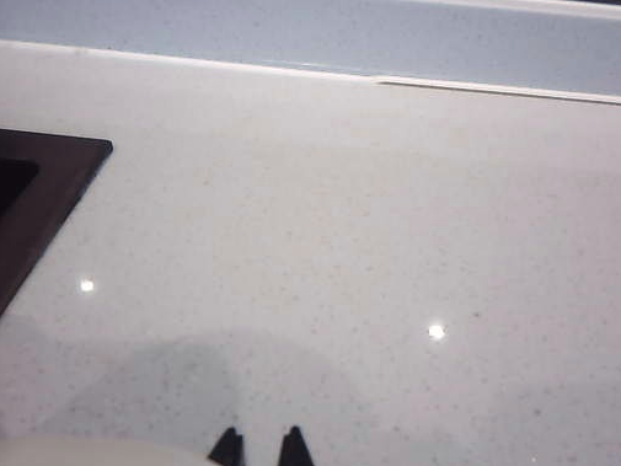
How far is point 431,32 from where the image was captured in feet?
1.111

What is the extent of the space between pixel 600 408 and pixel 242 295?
128 mm

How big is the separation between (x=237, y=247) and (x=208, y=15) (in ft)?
0.595

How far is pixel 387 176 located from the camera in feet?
0.914

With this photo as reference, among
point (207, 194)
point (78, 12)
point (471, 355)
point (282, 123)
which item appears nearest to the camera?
point (471, 355)

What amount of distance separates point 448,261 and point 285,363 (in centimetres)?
8.6

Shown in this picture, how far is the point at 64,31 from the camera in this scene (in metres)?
0.359

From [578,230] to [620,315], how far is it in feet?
0.167

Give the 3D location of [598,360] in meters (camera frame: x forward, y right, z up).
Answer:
(0.197, 0.102, -0.045)

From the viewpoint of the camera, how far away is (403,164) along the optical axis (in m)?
0.288

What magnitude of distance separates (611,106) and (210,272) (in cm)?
28.2

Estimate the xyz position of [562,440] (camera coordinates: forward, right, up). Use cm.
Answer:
(17.3, 7.8, -6.4)

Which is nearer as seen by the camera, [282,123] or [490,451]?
[490,451]

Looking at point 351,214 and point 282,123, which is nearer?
point 351,214

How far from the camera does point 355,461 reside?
0.164 m

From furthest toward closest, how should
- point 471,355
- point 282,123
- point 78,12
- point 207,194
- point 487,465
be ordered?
point 78,12 > point 282,123 > point 207,194 > point 471,355 > point 487,465

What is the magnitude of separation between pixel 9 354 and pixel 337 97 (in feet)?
0.746

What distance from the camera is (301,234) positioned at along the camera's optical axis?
24.1 cm

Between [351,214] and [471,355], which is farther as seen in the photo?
[351,214]

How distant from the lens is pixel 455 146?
0.304m

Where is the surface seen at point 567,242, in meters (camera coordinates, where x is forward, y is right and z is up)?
(0.247, 0.114, -0.004)

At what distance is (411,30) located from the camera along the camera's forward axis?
0.339 metres

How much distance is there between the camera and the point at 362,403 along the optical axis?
17.9 centimetres
